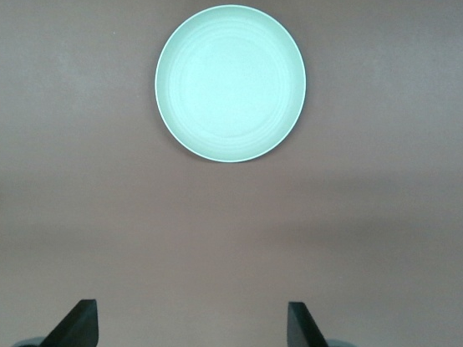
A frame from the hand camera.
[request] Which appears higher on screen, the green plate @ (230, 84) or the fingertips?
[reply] The green plate @ (230, 84).
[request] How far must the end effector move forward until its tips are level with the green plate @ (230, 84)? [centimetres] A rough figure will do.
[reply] 36 cm.
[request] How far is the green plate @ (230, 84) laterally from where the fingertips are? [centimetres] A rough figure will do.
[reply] Right by 3 cm.
